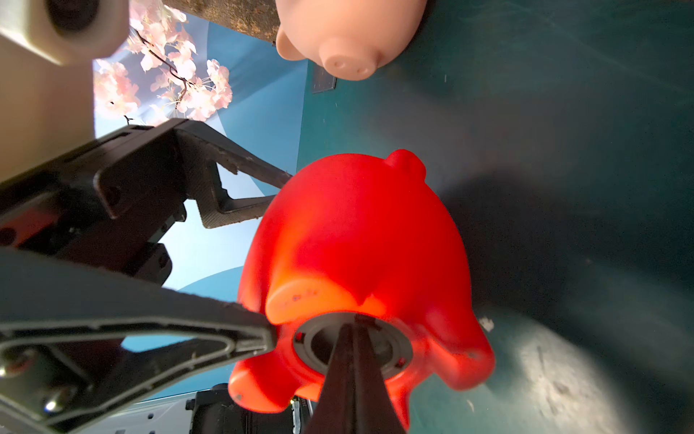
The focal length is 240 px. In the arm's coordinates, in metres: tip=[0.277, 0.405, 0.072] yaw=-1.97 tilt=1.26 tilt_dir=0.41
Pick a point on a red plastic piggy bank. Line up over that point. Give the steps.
Red plastic piggy bank: pixel (358, 246)
Where the gripper would land: (347, 342)
Offset right in the image ≈ 0.025 m
Offset up in the image ≈ 0.032 m
Image right, in the arm's axes = (cos(yaw), sin(yaw)) = (cos(-1.97), sin(-1.97)) = (-0.389, -0.921)
Image up, in the arm's axes = (-sin(yaw), cos(yaw)) = (0.921, -0.389)
Move = offset right × image right + offset up × image up = 0.025 × (-0.389, -0.921) + 0.032 × (0.921, -0.389) = (0.020, -0.035) m
Target = tip + move = (0.277, 0.405) + (0.020, -0.035) = (0.297, 0.370) m
Length of the move = √(0.020² + (-0.035)²) = 0.040 m
Already lined up (within 0.02 m)? 0.040 ≥ 0.02, so no
